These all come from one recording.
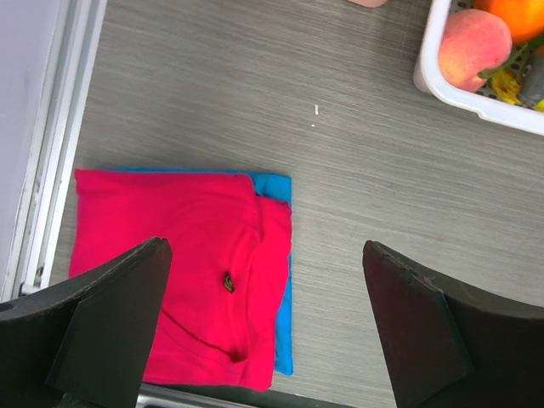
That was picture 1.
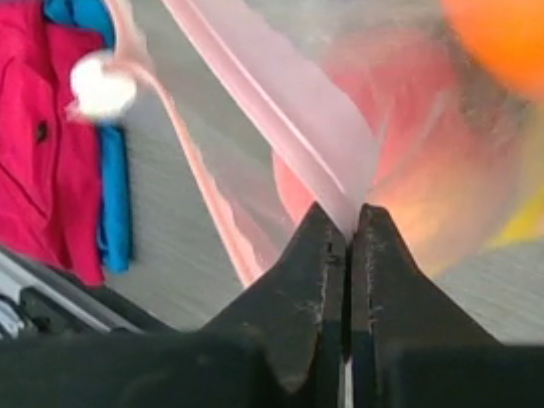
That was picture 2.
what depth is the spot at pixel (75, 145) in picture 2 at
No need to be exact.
The camera is 66 centimetres from the spot at pixel (75, 145) in picture 2.
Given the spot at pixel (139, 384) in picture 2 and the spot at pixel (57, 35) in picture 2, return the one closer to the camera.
Going with the spot at pixel (139, 384) in picture 2.
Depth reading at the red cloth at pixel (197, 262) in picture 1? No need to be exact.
Close to 35 centimetres.
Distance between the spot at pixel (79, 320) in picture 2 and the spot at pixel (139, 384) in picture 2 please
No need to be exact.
Approximately 74 centimetres.
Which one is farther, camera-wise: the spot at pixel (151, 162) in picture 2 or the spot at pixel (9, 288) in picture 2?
The spot at pixel (9, 288) in picture 2 lies farther out.
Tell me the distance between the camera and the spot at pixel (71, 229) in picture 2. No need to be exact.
69 centimetres or so.
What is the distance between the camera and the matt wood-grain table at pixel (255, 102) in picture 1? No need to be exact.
37 centimetres, roughly.
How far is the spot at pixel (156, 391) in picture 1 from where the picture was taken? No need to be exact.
39 centimetres from the camera.
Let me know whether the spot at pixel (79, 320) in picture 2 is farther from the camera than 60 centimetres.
yes
